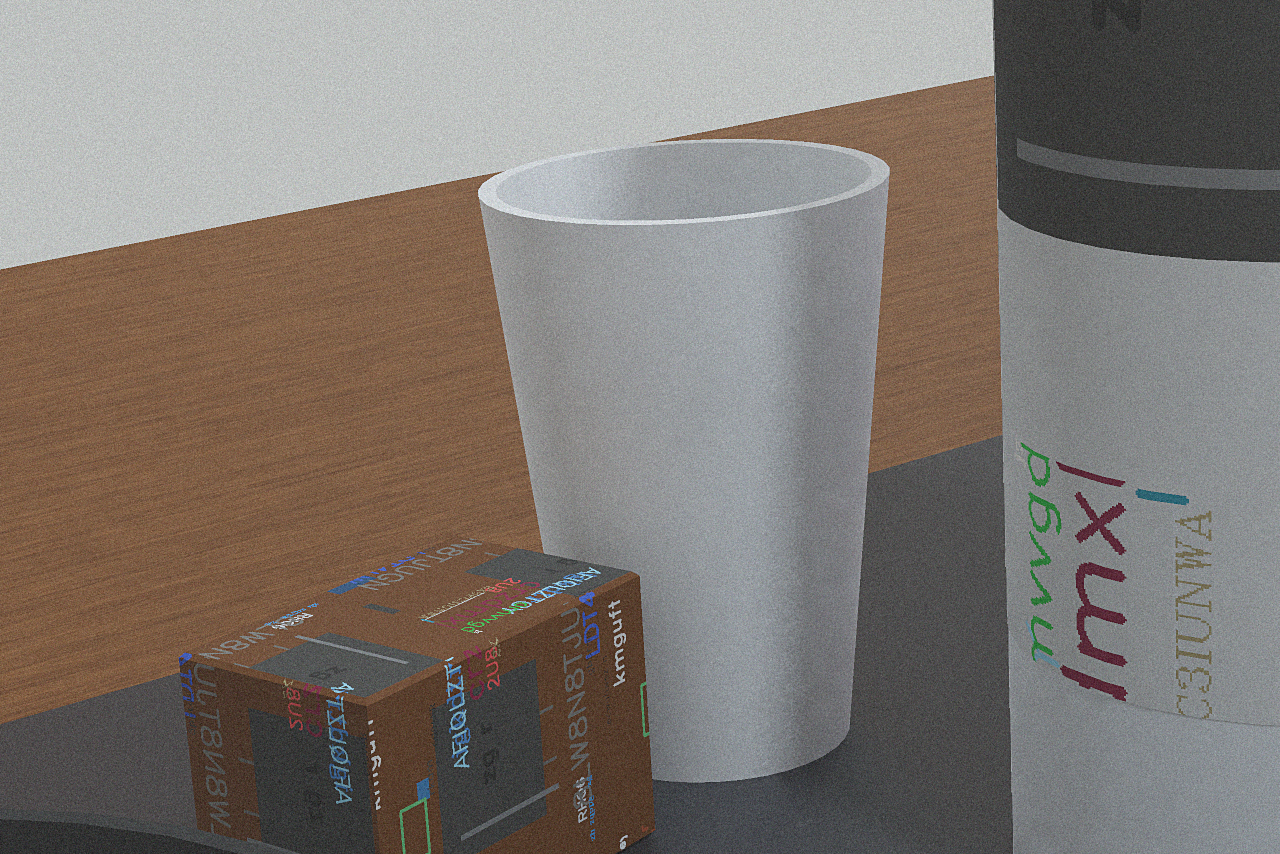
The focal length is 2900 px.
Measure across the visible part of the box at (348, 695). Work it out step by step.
True size ≈ 7.4 cm
Edges: (183, 695), (646, 695)
Size in pixels = 646 - 183 = 463 px
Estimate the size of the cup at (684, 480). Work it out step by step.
True size ≈ 11.3 cm
Edges: (684, 140), (684, 781)
Size in pixels = 781 - 140 = 641 px
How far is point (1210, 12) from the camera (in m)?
0.37
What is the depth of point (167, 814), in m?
0.49
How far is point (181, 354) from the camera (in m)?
4.31
